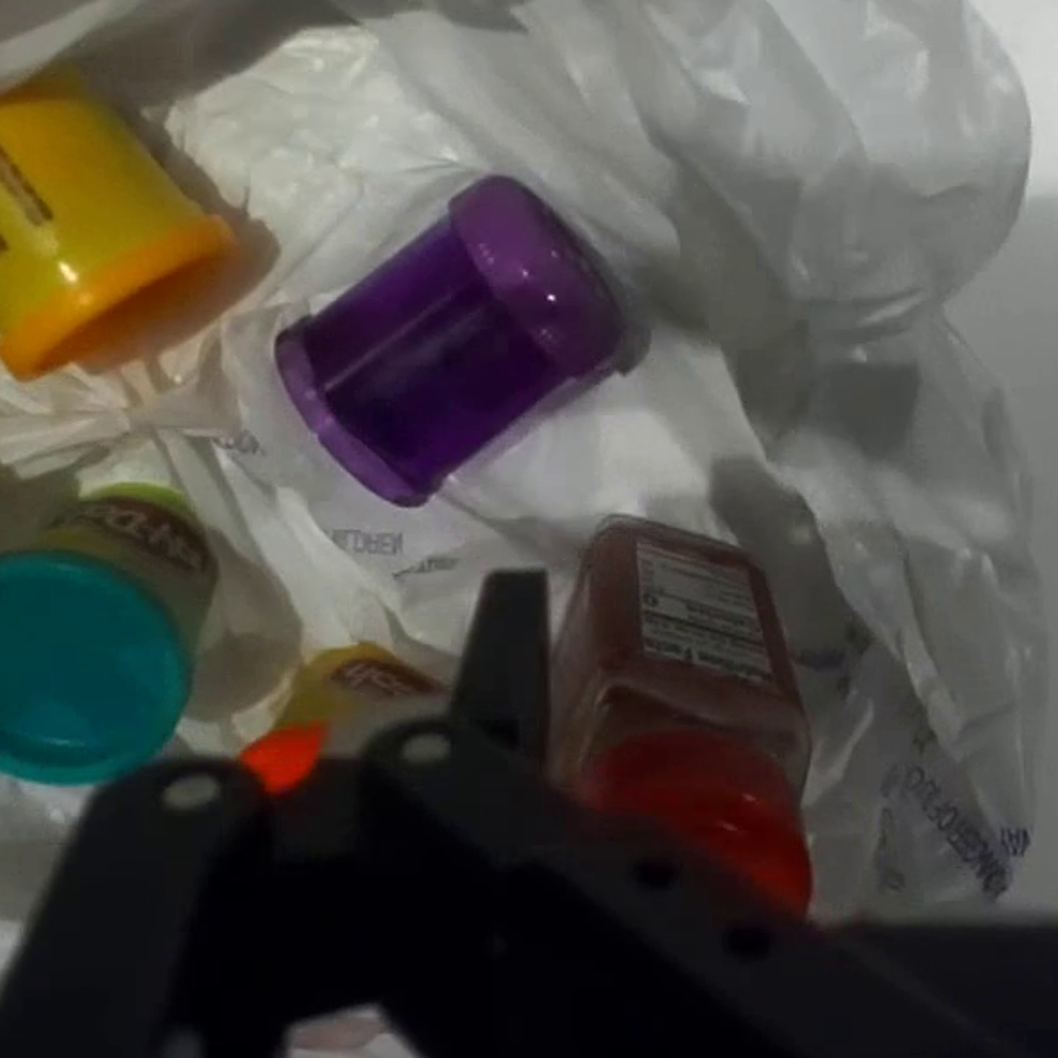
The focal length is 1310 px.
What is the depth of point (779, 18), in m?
0.198
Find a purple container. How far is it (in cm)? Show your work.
Position in the image: (480, 328)
Endpoints: (322, 442), (582, 247)
Size in the image = √((582 - 322)² + (442 - 247)²) = 325 px
Physical size ≈ 6.3 cm
Distance = focal length × physical size / size in the image = 1310 × 6.3 / 325 = 25.4 cm
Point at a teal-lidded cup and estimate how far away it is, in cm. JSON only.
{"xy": [58, 638], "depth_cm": 25.8}
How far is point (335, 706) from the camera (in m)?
0.283
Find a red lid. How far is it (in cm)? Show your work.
Position in the image: (695, 781)
Endpoints: (616, 745), (806, 845)
Size in the image = √((806 - 616)² + (845 - 745)²) = 215 px
Physical size ≈ 3.5 cm
Distance = focal length × physical size / size in the image = 1310 × 3.5 / 215 = 21.3 cm
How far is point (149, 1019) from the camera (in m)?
0.084
